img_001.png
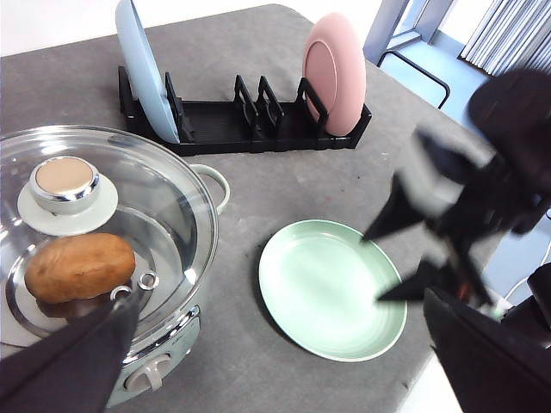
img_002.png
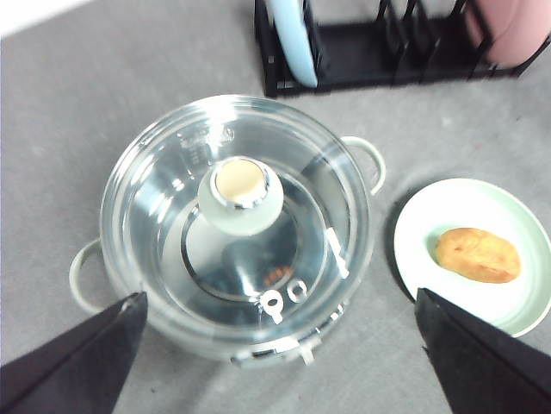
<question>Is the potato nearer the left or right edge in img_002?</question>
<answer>right</answer>
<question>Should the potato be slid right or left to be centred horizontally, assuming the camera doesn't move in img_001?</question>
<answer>right</answer>
